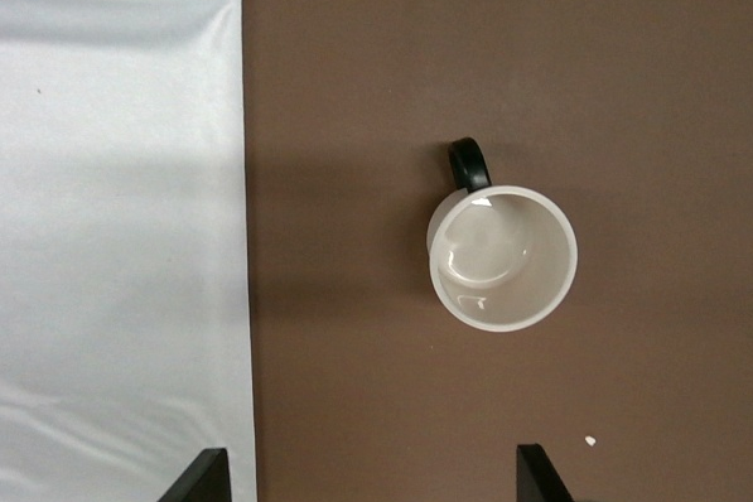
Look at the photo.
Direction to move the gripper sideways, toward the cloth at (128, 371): left.
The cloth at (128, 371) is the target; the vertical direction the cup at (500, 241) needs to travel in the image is down.
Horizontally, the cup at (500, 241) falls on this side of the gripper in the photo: right
